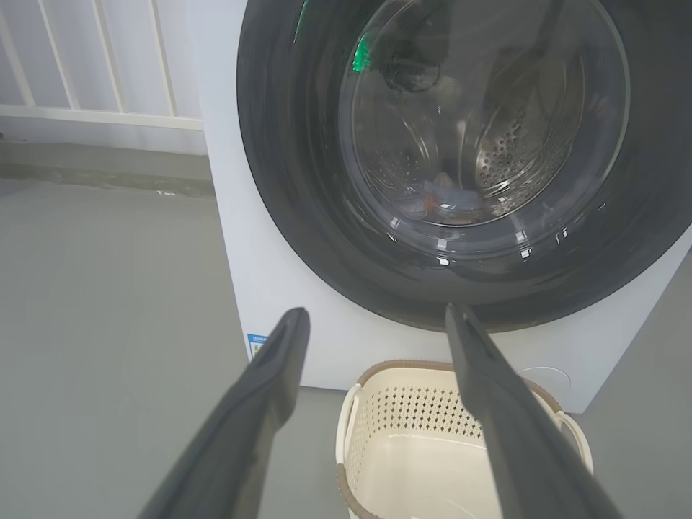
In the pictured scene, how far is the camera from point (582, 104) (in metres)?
0.32

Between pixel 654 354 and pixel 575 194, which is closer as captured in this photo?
pixel 575 194

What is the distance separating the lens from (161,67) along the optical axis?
1096 mm

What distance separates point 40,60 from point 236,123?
124.6 cm

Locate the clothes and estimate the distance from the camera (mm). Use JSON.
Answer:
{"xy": [449, 202], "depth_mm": 420}

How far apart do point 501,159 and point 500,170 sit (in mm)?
13

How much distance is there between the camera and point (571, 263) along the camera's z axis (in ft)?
1.23

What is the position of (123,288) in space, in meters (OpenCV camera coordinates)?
(-0.513, 0.069, 0.858)

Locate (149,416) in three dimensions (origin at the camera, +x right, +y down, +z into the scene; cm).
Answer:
(-31.2, 25.1, 58.8)

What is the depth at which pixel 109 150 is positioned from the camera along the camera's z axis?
4.403ft

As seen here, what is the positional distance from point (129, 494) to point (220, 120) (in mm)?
500

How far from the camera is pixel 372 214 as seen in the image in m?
0.43

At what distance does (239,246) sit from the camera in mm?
483

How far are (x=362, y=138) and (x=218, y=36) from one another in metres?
0.17

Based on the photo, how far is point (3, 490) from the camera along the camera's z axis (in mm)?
493

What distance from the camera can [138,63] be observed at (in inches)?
43.76

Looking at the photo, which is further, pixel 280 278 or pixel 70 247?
pixel 70 247
